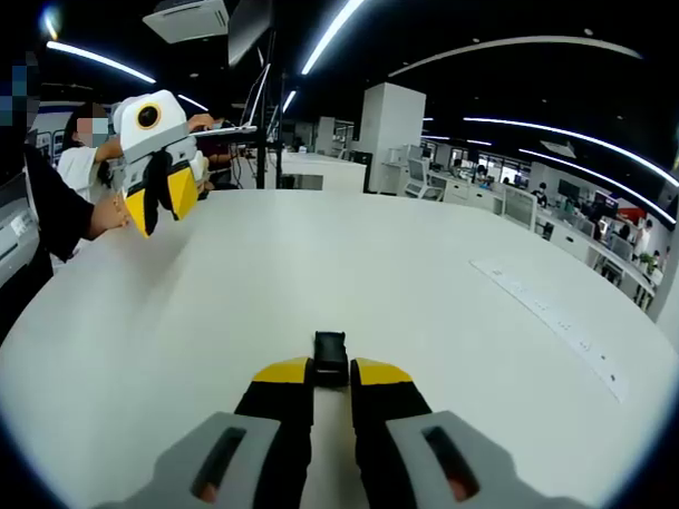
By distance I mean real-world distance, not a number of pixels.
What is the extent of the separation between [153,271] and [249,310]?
12.7 centimetres

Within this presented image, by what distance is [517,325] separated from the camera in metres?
0.175

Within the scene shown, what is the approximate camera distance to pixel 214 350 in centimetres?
12.5

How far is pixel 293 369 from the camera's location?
94 millimetres

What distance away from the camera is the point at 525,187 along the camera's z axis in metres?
4.020

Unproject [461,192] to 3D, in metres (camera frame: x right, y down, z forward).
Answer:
(1.530, -0.788, 2.611)

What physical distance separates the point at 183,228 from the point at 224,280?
6.78 inches

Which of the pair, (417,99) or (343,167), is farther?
(417,99)

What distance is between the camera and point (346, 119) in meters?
5.203

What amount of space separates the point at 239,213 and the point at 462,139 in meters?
6.252

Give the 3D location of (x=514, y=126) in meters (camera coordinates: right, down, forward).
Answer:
(4.012, -2.942, 3.651)

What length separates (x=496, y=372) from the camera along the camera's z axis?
126 millimetres

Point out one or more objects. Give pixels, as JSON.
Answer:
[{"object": "long ruler", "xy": [549, 320]}]

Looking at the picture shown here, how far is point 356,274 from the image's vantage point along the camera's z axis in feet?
0.777

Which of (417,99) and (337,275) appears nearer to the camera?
(337,275)

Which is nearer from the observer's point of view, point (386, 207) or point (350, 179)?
point (386, 207)

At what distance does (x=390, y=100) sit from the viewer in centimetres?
416.0

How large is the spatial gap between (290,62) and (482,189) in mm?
4274
